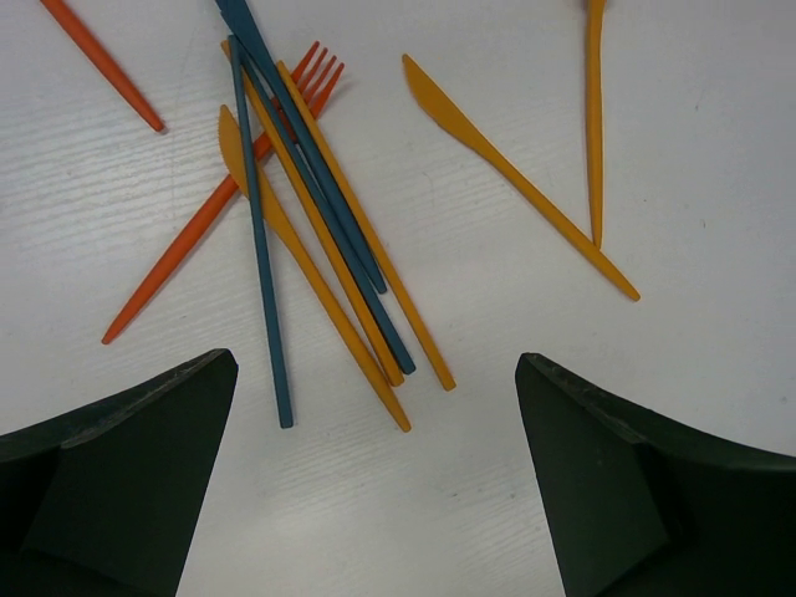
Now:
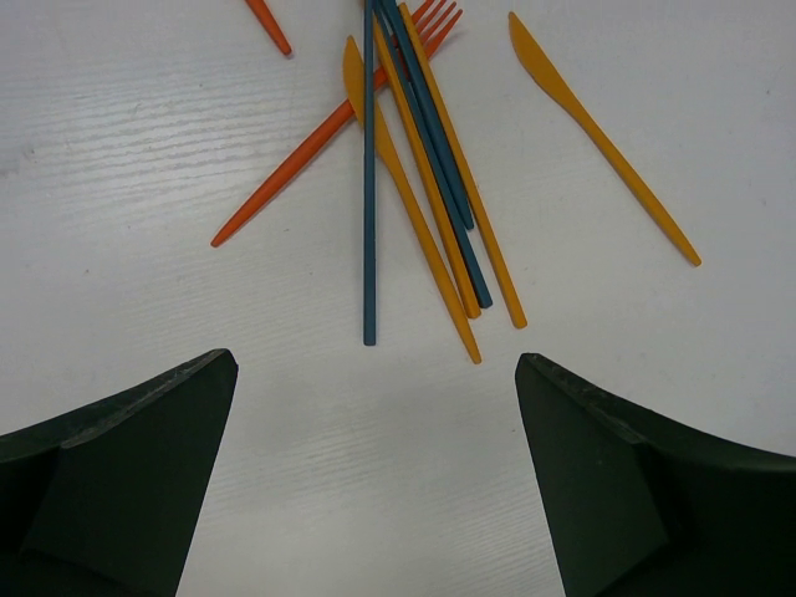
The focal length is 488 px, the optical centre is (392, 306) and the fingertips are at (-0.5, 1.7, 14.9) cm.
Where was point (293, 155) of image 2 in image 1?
[180, 237]
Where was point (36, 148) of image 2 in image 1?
out of view
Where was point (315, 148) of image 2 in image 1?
[203, 227]
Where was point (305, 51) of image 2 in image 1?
[180, 124]
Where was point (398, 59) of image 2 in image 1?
[282, 121]
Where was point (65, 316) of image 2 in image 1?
out of view
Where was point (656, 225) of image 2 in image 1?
[587, 263]
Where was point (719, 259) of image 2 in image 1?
[660, 290]
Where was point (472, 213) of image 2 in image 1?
[382, 275]
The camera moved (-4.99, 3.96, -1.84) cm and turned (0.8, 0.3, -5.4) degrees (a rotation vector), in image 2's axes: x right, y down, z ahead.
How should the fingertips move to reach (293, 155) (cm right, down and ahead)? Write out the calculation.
Match in image 1: (180, 237)
Lens distortion: small
Without the rotation = (180, 237) rotated by (-0.8, -0.3, 5.4) degrees = (185, 224)
Shift in x = 185 − 293 = -108 px
Pixels from centre = 185 − 392 = -207 px
Depth = (focal length × move right − pixels from centre × move ahead) / shift = (488 × (-4.99) − (-207) × (-1.84)) / (-108) = (-2435.12 − 380.88) / (-108) = -2816 / (-108) = 26.1 cm
Right of the camera = (x − centre x) × depth / focal length = (293 − 392) × 26.1 / 488 = -5.3 cm
Down from the camera = (y − centre y) × depth / focal length = (155 − 306) × 26.1 / 488 = -8.1 cm
Offset = (right, down, depth) − fingertips = (-5.3, -8.1, 26.1) − (-0.5, 1.7, 14.9) = (-4.8, -9.8, 11.2) cm
Between the fingers? no
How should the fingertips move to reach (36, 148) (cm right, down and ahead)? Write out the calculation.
Match in image 1: out of view, so can't triangulate
Depth ≈ 23.6 cm
Right of the camera ≈ -17.5 cm
Down from the camera ≈ -7.7 cm
Offset = (right, down, depth) − fingertips = (-17.5, -7.7, 23.6) − (-0.5, 1.7, 14.9) = (-17.0, -9.4, 8.7) cm
Between the fingers? no
